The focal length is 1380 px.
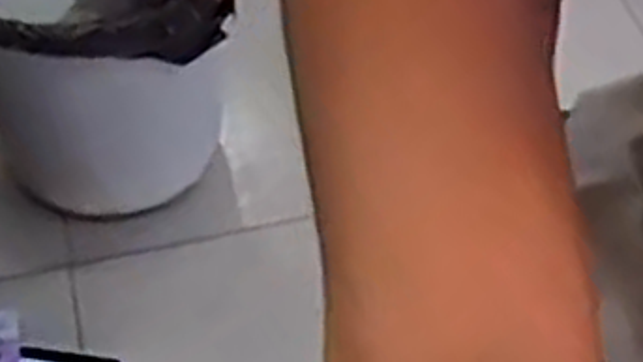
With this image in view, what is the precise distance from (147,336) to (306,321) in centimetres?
13.2

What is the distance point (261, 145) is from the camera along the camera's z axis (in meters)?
1.183

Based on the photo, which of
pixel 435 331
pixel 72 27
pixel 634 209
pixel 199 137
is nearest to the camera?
pixel 435 331

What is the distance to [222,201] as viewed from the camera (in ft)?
3.923

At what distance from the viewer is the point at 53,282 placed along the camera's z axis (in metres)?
1.177

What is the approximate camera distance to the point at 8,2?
1.054 m

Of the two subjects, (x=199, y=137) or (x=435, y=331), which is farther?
(x=199, y=137)

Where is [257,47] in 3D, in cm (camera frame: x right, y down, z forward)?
(-5.3, -11.1, 114.5)

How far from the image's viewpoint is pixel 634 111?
433 millimetres

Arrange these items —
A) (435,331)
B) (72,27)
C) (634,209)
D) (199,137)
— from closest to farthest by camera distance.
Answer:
(435,331)
(634,209)
(72,27)
(199,137)

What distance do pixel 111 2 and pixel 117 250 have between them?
23.9 cm

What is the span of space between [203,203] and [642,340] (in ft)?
2.801

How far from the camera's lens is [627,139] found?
0.426 meters

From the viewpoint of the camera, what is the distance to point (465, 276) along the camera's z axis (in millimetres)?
320

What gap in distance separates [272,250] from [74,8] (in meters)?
0.265

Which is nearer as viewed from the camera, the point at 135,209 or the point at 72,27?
the point at 72,27

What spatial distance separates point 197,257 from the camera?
1.180 metres

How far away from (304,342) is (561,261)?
81.2cm

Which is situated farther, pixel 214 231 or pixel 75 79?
pixel 214 231

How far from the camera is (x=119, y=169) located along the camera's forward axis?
3.844 ft

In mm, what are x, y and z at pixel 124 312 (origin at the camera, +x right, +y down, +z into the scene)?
(-164, 110, 1147)

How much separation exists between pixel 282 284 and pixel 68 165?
212 millimetres

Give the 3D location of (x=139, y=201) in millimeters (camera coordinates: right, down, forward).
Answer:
(-160, 18, 1205)
